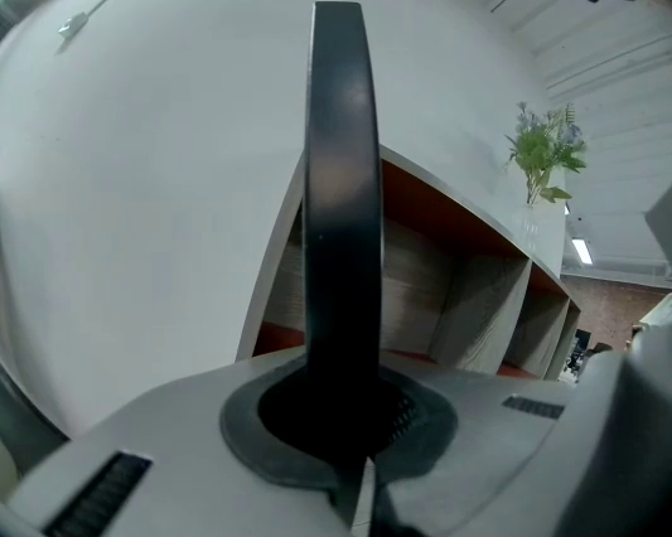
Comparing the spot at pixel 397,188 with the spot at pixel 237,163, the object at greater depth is the spot at pixel 237,163.
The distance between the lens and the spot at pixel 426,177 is 0.141 meters.
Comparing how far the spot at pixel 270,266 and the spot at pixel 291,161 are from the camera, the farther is the spot at pixel 291,161.
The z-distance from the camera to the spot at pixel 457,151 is 0.304 meters.
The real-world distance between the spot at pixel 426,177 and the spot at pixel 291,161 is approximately 0.188 meters.
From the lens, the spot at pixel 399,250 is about 0.290 meters away.
